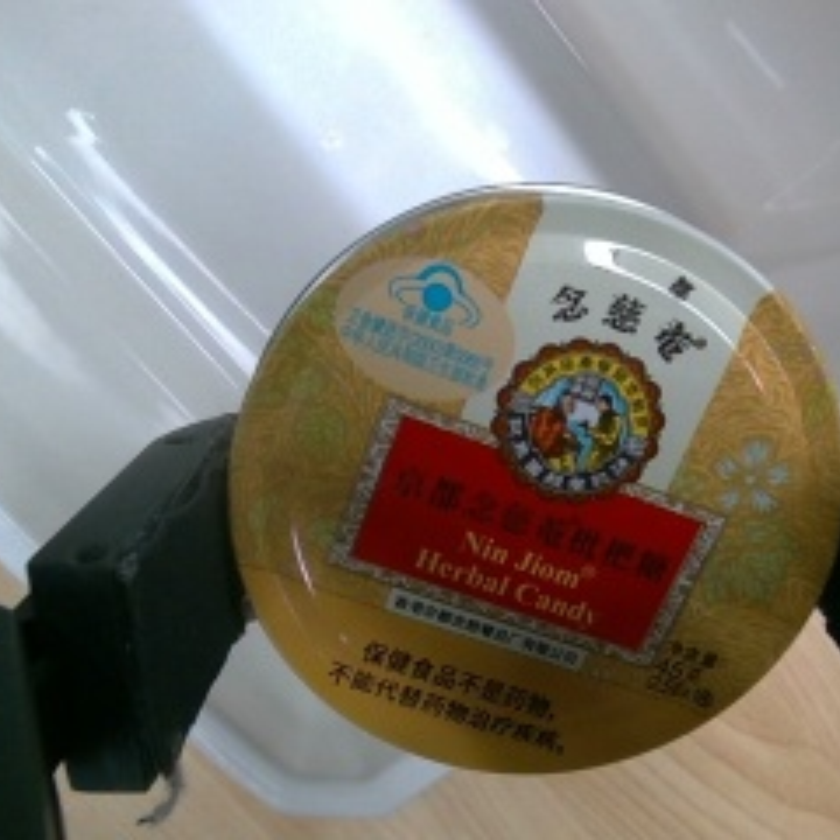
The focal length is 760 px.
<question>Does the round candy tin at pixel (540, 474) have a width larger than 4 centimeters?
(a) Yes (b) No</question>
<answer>(a)</answer>
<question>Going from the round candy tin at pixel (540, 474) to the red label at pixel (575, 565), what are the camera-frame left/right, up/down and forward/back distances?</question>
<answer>0.4 centimeters right, 0.9 centimeters down and 0.3 centimeters forward</answer>
